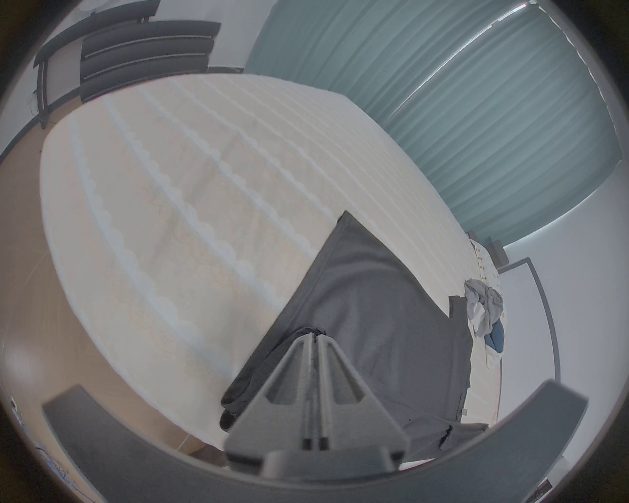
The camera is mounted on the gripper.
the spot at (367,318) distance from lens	21 centimetres.
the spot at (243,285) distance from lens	16 centimetres.
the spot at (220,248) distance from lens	16 centimetres.
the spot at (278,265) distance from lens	18 centimetres.
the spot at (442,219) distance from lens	72 centimetres.
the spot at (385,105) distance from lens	105 centimetres.
